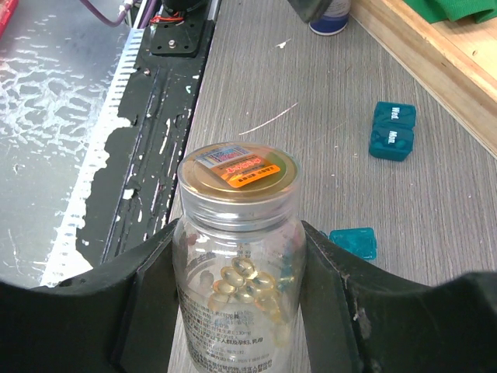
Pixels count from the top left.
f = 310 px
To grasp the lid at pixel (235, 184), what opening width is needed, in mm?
36 mm
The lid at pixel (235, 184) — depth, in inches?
About 3.5 in from the camera.
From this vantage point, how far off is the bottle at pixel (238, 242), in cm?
Estimated at 9.3 cm.
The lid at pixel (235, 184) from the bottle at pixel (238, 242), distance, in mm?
Estimated: 18 mm.
